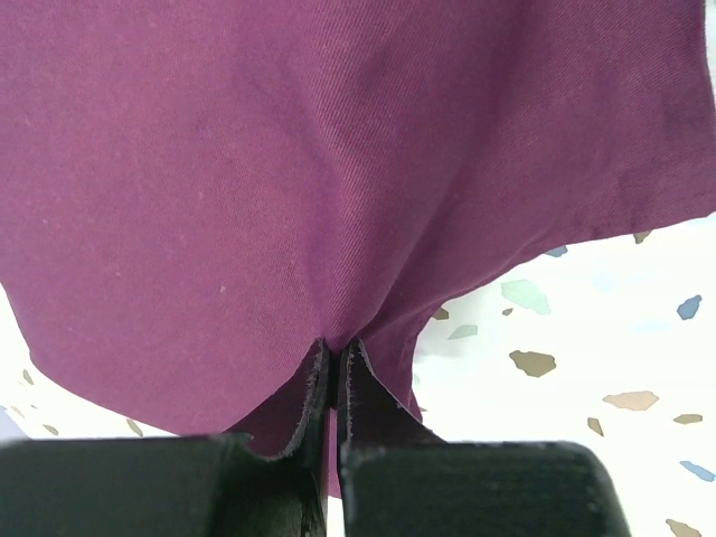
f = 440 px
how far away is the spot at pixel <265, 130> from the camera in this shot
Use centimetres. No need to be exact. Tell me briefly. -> About 16 cm from the camera.
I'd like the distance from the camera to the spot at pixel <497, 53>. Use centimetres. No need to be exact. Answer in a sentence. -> It's 12 cm away.
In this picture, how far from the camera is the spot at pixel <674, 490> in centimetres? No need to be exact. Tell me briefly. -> Around 20 cm.
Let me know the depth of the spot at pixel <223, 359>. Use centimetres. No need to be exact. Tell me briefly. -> About 22 cm.
